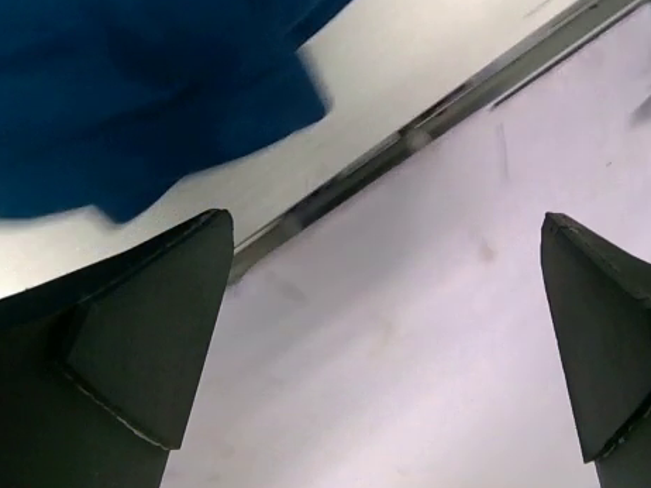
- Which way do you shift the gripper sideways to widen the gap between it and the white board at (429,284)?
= left
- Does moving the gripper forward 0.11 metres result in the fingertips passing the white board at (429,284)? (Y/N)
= Y
